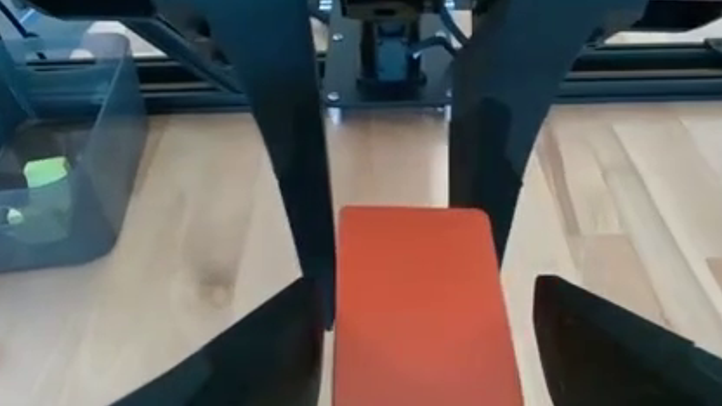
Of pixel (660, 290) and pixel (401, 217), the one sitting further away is pixel (660, 290).
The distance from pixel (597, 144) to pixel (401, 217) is 0.420 metres.
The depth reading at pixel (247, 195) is 0.451 metres.
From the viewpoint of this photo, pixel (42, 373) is 0.348 metres away.
